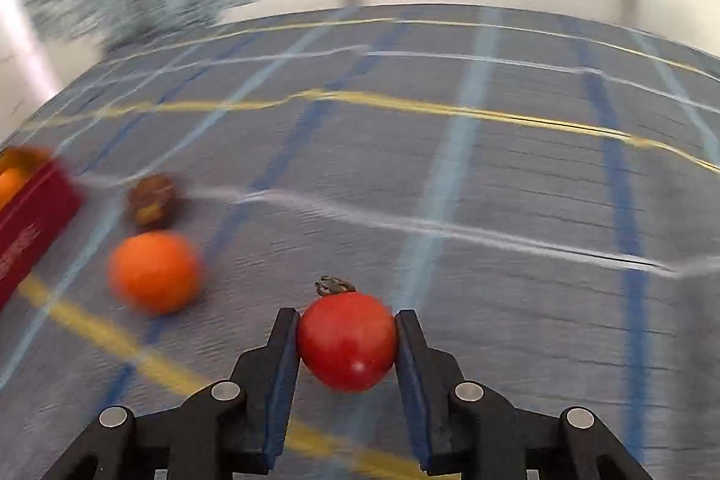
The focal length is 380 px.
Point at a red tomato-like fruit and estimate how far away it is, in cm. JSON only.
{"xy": [348, 337], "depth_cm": 10.6}
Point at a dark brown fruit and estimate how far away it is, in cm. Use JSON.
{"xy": [153, 199], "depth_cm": 20.2}
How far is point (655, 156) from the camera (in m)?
0.19
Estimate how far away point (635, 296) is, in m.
0.13
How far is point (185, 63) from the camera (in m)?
0.45
